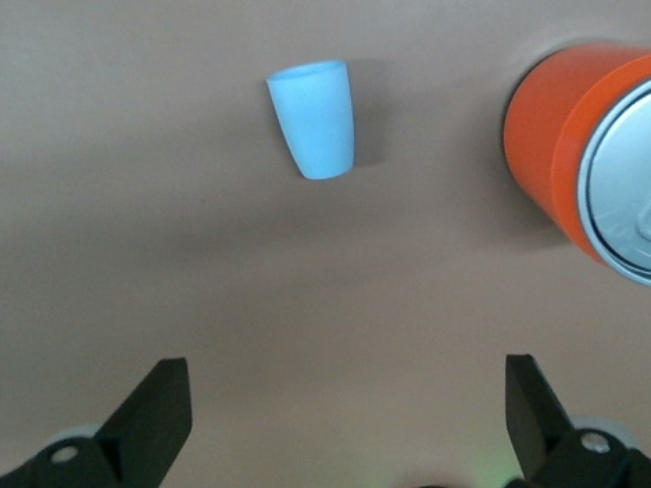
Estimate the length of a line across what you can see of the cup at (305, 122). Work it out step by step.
Actual size: about 7.4 cm
Endpoints: (279, 127), (353, 115)
Apparent size = sqrt((353 - 279)^2 + (127 - 115)^2) = 75 px
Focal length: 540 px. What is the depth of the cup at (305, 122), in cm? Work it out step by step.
Distance from the camera = focal length * actual size / apparent size = 540 * 7.4 / 75 = 53.3 cm
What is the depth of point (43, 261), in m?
0.610
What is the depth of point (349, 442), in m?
0.675
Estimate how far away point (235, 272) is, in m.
0.613
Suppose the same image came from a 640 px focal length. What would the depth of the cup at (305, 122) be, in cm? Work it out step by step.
Distance from the camera = focal length * actual size / apparent size = 640 * 7.4 / 75 = 63.1 cm
